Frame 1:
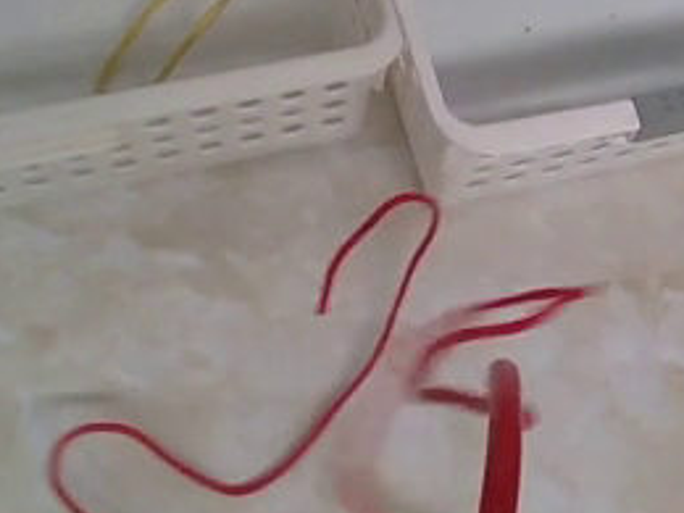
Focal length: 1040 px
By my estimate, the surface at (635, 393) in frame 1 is 0.374 m from the camera.
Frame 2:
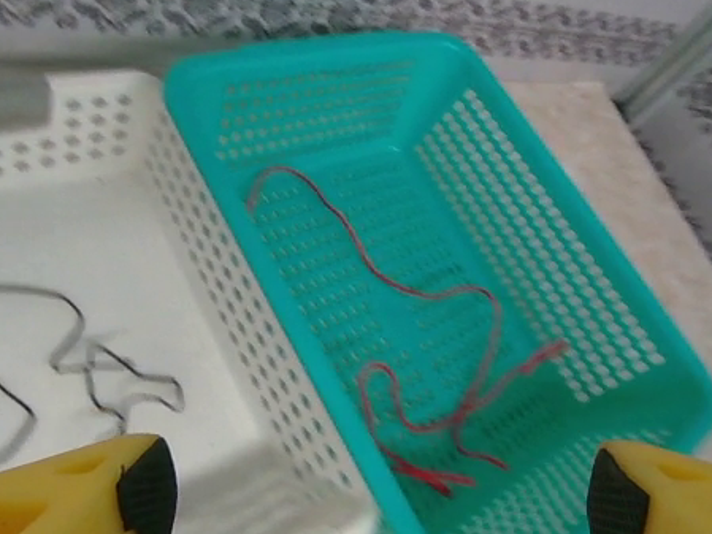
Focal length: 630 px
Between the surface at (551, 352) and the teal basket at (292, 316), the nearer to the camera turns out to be the teal basket at (292, 316).
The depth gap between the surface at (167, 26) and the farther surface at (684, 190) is 0.302 m.
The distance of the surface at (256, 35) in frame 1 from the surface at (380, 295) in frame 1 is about 0.116 m.
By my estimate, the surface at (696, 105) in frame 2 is 0.735 m from the camera.
